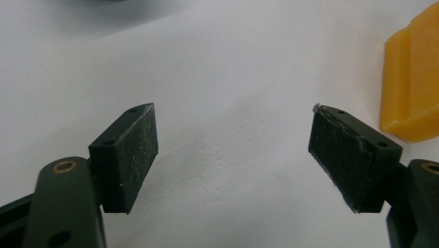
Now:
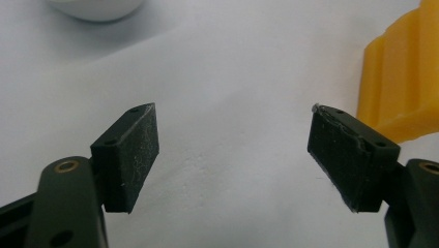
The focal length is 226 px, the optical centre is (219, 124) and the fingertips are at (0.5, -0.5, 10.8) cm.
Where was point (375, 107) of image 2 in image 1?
[404, 100]
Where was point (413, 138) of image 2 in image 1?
out of view
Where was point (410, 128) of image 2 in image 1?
out of view
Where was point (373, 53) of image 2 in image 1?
[396, 46]
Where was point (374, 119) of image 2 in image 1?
[403, 112]
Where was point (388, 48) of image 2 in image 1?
[415, 39]
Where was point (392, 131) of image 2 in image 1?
[425, 125]
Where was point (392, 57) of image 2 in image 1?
[425, 46]
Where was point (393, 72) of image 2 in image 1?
[428, 62]
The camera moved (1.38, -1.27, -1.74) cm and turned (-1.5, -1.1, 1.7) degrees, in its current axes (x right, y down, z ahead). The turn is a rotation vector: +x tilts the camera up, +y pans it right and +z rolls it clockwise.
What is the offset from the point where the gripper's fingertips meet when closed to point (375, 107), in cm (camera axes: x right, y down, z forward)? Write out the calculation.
In image 1: (404, 100)
Lens distortion: small
Without the rotation = (404, 100) rotated by (1.5, 1.1, -1.7) degrees = (411, 88)
Disparity in x = 411 - 375 = 36 px
Pixels from centre = 411 - 219 = 192 px
Depth = (focal length × move right - pixels from centre × move ahead) / disparity = (226 × 1.38 - 192 × (-1.74)) / 36 = (311.88 - (-334.08)) / 36 = 645.96 / 36 = 17.9 cm
Right of the camera ≈ 12.5 cm
Down from the camera ≈ -1.3 cm
From the fingertips = (right, down, depth) - fingertips = (12.5, -1.3, 17.9) - (0.5, -0.5, 10.8) = (12.0, -0.8, 7.1) cm
If I closed now, would that point be between the fingertips? no
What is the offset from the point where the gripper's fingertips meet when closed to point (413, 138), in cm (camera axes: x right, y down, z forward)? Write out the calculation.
In image 1: out of view, so can't triangulate
Depth ≈ 16.2 cm
Right of the camera ≈ 14.1 cm
Down from the camera ≈ 1.1 cm
From the fingertips = (right, down, depth) - fingertips = (14.1, 1.1, 16.2) - (0.5, -0.5, 10.8) = (13.6, 1.6, 5.4) cm
If I closed now, would that point be between the fingertips? no
